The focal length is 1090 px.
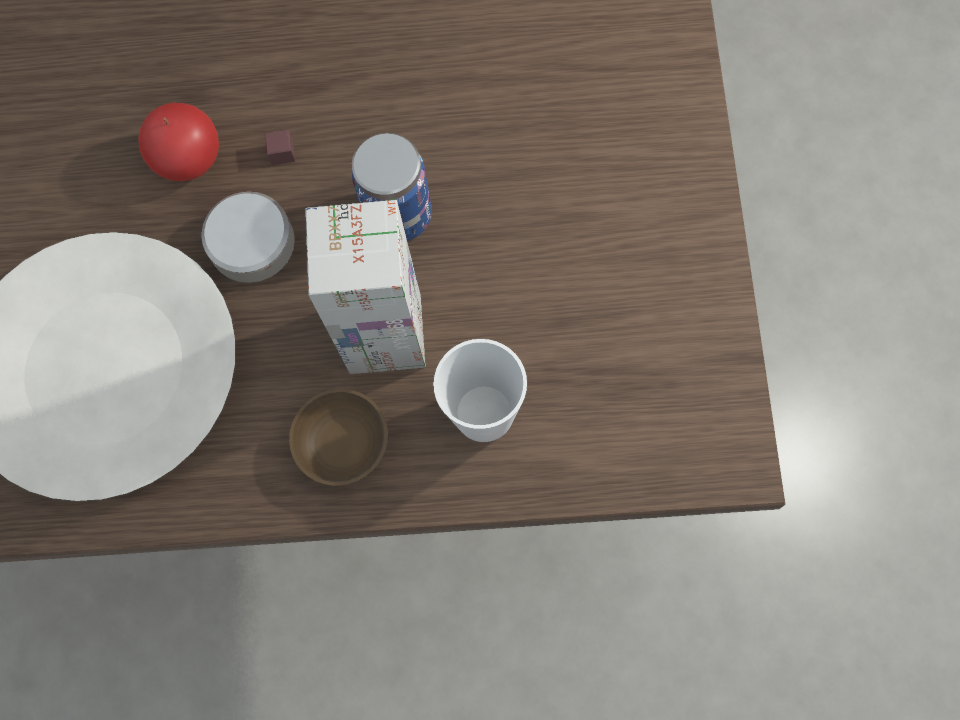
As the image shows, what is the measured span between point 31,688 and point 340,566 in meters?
0.551

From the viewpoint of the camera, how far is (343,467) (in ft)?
3.299

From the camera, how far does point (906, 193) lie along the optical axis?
2.037m

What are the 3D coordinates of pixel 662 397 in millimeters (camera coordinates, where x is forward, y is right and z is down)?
(1019, 171, 35)

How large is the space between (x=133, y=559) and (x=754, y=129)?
1389 mm

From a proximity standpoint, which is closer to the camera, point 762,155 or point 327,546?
point 327,546

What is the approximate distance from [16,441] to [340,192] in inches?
15.31

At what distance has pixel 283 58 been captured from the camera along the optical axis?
1.143 m

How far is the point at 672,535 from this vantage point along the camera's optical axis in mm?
1864

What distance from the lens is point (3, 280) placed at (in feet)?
3.460

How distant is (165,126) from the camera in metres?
1.044

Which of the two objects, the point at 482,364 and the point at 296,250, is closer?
the point at 482,364

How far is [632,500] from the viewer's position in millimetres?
991

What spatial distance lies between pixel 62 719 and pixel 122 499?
0.997m

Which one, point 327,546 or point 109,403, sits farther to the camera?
point 327,546

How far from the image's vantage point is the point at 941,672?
178.1cm

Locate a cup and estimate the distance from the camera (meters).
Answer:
(480,388), 1.024 meters

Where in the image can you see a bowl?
[338, 437]

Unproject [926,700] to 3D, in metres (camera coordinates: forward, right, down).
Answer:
(1.769, 0.725, 0.553)
